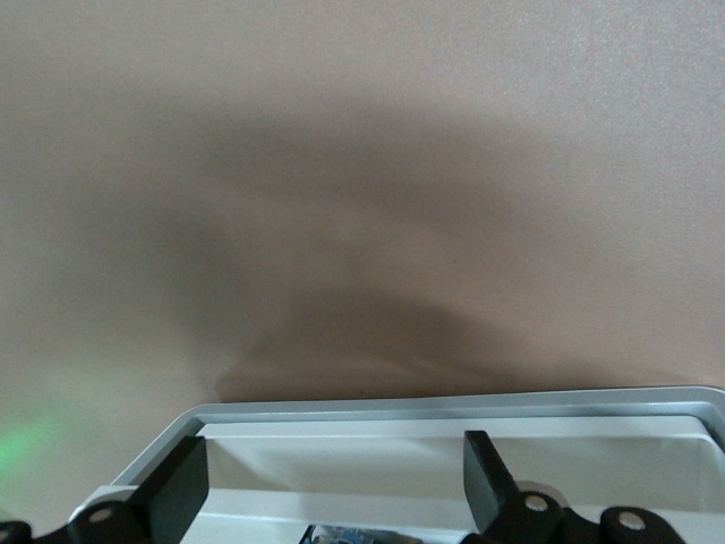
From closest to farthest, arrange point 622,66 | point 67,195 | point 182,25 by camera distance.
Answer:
point 622,66 → point 182,25 → point 67,195

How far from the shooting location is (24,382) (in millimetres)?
323

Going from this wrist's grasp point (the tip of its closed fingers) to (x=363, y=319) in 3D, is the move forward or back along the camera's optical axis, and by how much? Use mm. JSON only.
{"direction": "forward", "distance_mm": 52}

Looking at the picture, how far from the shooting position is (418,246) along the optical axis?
7.60 inches

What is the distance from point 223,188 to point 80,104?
0.084 metres

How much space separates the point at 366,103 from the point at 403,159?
2.7 cm

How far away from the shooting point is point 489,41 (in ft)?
0.508

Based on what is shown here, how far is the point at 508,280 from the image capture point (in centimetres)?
18.7

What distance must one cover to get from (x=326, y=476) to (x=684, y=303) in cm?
17.9

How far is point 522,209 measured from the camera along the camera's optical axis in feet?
0.571

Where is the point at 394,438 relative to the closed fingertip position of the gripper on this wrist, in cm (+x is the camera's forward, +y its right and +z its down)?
(3.5, 2.3, 1.1)

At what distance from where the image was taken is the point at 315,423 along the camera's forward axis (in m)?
0.223

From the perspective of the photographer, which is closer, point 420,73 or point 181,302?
point 420,73

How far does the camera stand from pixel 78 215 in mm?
244

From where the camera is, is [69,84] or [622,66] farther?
[69,84]

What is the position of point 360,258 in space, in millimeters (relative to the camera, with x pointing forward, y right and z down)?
(203, -2, -8)

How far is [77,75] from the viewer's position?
0.209 m

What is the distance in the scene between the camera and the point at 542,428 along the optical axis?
7.13 inches

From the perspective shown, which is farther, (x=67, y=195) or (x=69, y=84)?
(x=67, y=195)

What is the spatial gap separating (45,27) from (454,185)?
7.99 inches

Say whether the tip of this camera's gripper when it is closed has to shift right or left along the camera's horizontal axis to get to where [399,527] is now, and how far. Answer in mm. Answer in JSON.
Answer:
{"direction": "right", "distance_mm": 22}

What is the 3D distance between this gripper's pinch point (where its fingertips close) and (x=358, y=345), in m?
0.065

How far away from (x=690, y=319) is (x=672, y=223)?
41mm

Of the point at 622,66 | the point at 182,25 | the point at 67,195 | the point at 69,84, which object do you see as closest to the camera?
the point at 622,66

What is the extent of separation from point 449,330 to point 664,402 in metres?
0.090

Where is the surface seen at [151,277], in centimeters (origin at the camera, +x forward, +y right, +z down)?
(24.6, -12.1, 0.0)

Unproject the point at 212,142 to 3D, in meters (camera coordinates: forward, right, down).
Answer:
(0.202, -0.071, -0.062)
